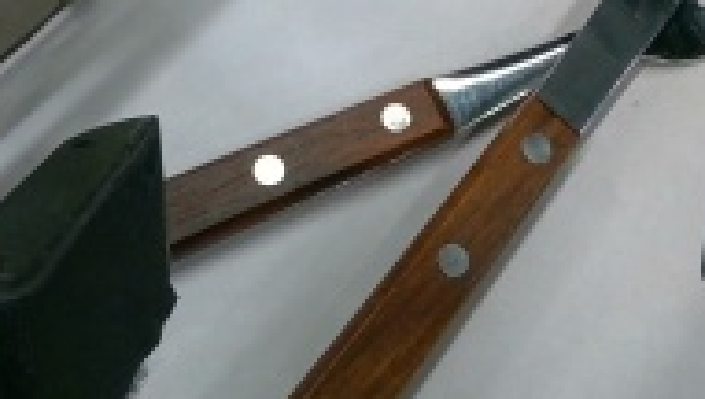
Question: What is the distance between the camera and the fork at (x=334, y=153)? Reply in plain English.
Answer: Its depth is about 155 mm.

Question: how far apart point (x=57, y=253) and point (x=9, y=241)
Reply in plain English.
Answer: About 5 mm apart.

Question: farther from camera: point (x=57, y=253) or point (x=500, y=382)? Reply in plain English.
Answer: Point (x=500, y=382) is the more distant one.

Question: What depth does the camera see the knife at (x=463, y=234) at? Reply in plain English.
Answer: Maybe 149 mm.

